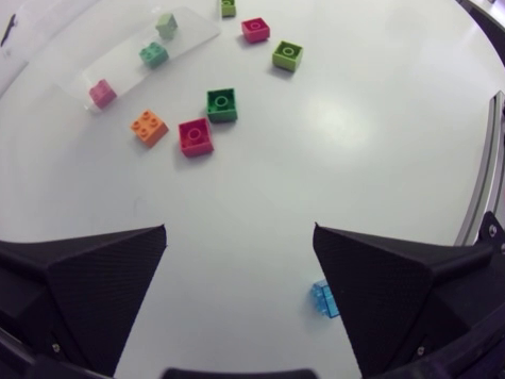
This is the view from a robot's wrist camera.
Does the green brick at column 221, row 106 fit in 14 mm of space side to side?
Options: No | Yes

No

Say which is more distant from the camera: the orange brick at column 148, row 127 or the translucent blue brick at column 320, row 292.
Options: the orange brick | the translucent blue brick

the orange brick

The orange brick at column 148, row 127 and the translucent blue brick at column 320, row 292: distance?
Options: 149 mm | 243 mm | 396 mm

243 mm

